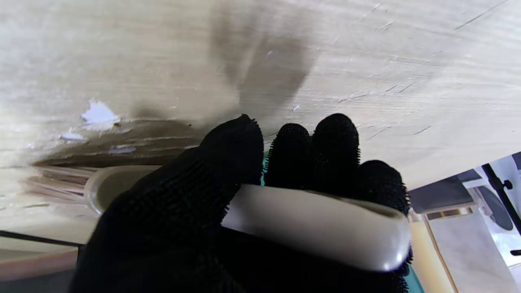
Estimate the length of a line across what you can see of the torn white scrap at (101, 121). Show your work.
Physical span ≈ 1.3 cm
Endpoints: (88, 110), (110, 128)
Span in the image = √((110 − 88)² + (128 − 110)²) = 28 px
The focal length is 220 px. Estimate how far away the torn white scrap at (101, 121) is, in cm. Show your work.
Distance = focal length × physical span / span in the image = 220 × 1.3 / 28 = 10.2 cm
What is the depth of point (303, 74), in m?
0.098
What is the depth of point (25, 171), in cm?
12.4
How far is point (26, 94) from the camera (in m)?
0.078
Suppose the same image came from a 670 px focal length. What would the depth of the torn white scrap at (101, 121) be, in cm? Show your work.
Distance = focal length × physical span / span in the image = 670 × 1.3 / 28 = 31.1 cm
